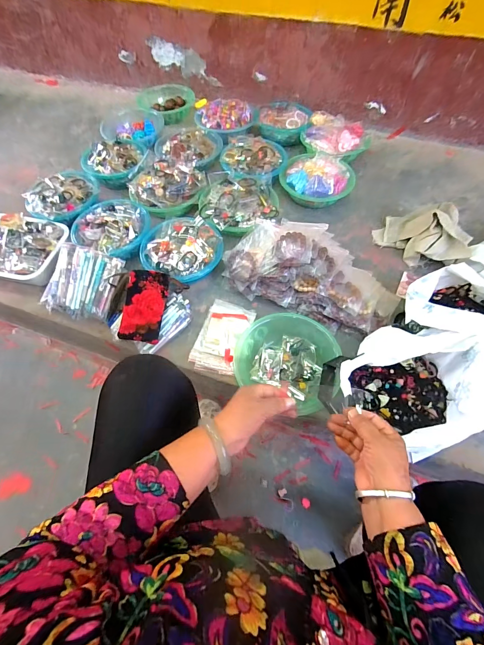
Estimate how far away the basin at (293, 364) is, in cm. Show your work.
Edge pixels: (233, 360), (321, 405)
Real size ≈ 22.9 cm
Size in pixels = √((321 − 233)² + (405 − 360)²) = 99 px
Focal length ≈ 310 px
Depth = focal length × real size / size in pixels = 310 × 22.9 / 99 = 71.7 cm
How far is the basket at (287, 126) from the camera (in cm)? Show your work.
Edge pixels: (256, 122), (309, 122)
Real size ≈ 20.4 cm
Size in pixels = 309 − 256 = 53 px
Depth = focal length × real size / size in pixels = 310 × 20.4 / 53 = 119.3 cm
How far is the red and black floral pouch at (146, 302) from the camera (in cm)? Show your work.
Edge pixels: (151, 270), (137, 342)
Real size ≈ 17.5 cm
Size in pixels = √((151 − 137)² + (342 − 270)²) = 73 px
Depth = focal length × real size / size in pixels = 310 × 17.5 / 73 = 74.3 cm
